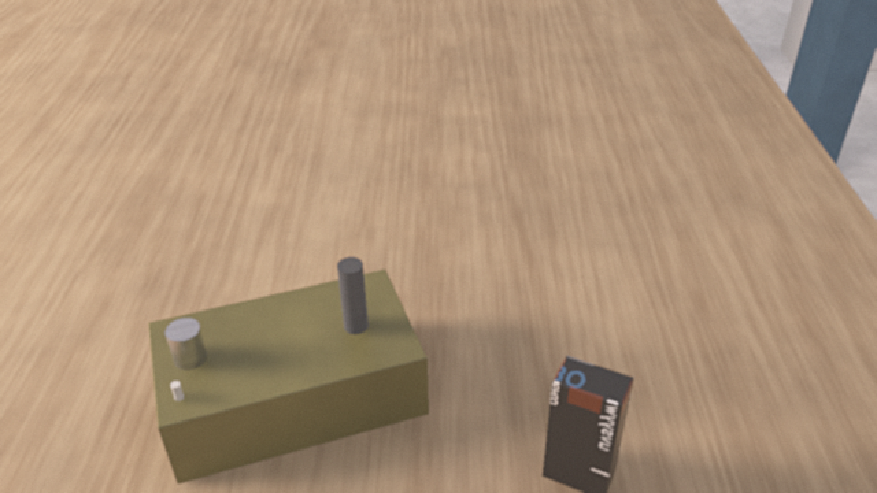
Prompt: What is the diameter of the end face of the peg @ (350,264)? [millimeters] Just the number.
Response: 13

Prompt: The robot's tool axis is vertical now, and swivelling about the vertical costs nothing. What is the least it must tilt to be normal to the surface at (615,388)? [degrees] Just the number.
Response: 0

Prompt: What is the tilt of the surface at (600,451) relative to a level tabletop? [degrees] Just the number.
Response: 90

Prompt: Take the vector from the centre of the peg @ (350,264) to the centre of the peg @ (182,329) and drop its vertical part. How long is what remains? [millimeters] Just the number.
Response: 86

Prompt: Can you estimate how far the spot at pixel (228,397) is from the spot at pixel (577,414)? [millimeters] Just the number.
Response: 168

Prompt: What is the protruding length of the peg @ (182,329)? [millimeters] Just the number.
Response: 21

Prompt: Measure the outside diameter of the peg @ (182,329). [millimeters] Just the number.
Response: 17

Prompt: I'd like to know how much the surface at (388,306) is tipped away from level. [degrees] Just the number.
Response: 0

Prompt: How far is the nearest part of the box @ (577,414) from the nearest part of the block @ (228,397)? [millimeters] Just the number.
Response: 70

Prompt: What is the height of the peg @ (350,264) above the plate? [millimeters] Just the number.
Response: 42

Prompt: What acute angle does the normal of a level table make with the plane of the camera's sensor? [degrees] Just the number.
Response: 38

